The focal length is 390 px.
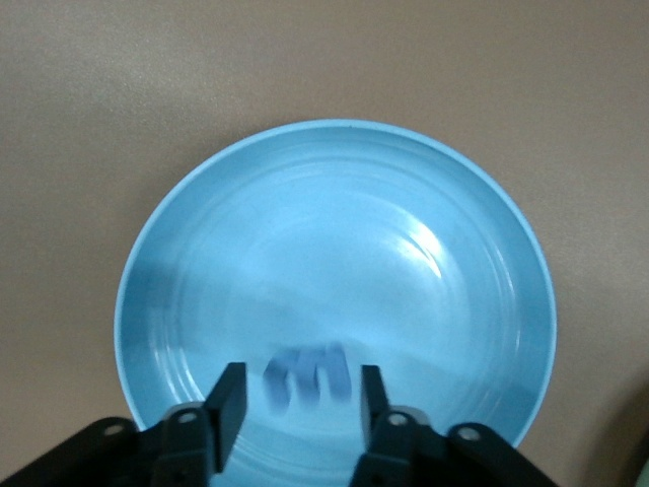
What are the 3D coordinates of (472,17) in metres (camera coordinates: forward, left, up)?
(0.174, -0.064, 0.103)

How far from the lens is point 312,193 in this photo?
0.177 meters

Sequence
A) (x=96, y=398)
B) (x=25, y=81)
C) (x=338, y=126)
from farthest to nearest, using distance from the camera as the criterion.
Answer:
(x=96, y=398)
(x=25, y=81)
(x=338, y=126)

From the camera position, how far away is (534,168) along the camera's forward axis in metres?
0.186

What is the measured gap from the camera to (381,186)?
17.5 centimetres

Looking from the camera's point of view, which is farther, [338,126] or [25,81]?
[25,81]

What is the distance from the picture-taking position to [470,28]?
17.5 centimetres

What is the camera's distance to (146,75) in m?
0.175

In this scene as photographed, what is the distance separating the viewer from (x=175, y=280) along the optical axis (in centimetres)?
17.8

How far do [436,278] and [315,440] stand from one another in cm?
10.2

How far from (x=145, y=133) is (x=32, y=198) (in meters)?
0.062

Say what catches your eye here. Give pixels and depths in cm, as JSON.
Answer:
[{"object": "blue plate", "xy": [204, 233], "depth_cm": 17.5}]

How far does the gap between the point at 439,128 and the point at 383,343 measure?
10.5 cm

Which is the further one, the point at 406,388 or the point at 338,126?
the point at 406,388

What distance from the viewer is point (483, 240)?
177 mm

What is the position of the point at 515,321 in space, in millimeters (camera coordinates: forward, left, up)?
(182, -87, -34)

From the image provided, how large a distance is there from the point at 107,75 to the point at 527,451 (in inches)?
11.08

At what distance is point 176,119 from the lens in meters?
0.178
